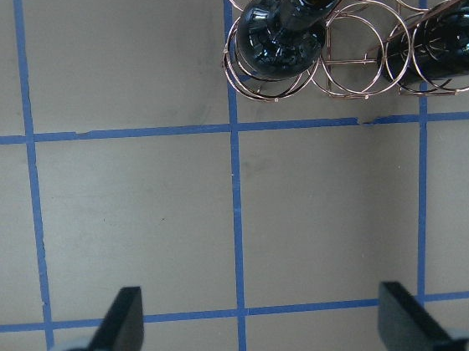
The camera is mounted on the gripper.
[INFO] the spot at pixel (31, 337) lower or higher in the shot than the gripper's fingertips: lower
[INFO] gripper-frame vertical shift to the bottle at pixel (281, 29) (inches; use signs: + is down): -5.2
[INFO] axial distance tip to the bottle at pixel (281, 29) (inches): 4.9
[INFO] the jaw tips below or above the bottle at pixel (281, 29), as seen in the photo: below
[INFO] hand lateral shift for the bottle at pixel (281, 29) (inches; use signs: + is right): 1.0
